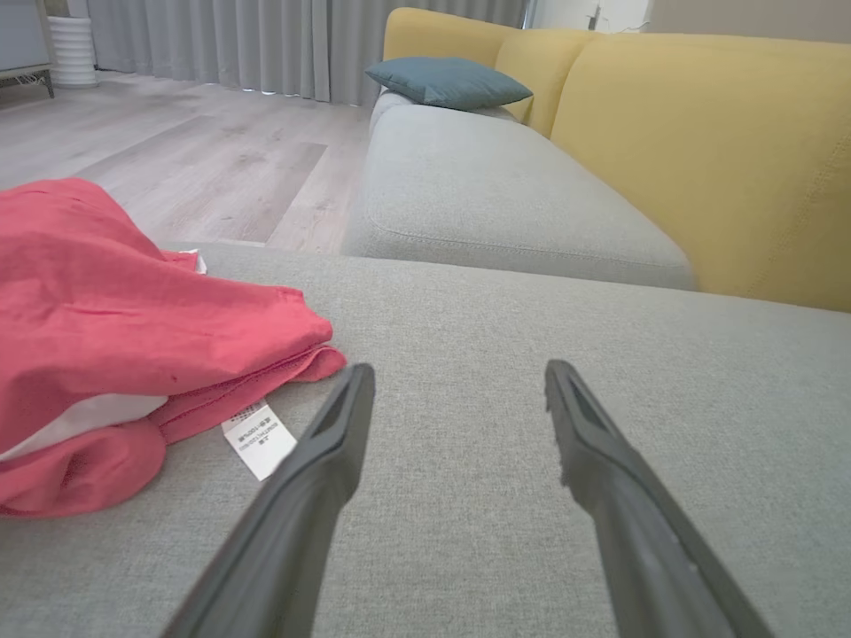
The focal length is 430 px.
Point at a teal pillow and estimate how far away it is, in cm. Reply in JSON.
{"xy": [450, 82], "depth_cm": 152.0}
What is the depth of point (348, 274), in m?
0.40
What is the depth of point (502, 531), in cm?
20.7
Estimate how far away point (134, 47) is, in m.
2.94
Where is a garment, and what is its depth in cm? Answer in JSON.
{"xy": [49, 315], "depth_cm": 18.2}
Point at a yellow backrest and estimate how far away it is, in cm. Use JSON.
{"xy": [800, 151], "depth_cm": 58.3}
